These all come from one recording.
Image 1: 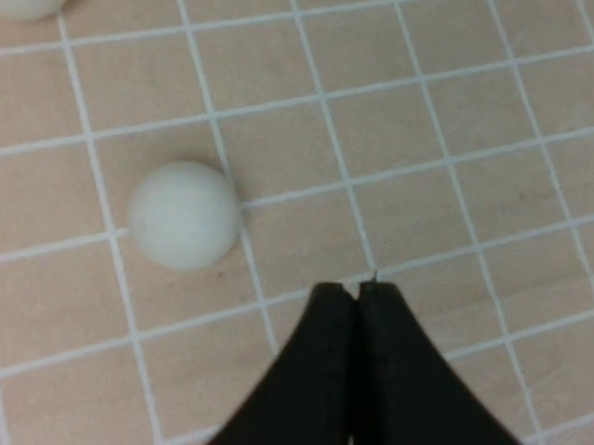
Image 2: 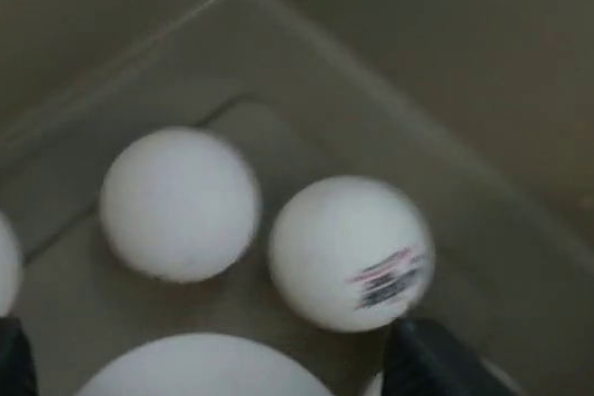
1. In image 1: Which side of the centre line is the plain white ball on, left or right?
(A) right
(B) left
(B) left
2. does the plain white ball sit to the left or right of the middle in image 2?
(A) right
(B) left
(B) left
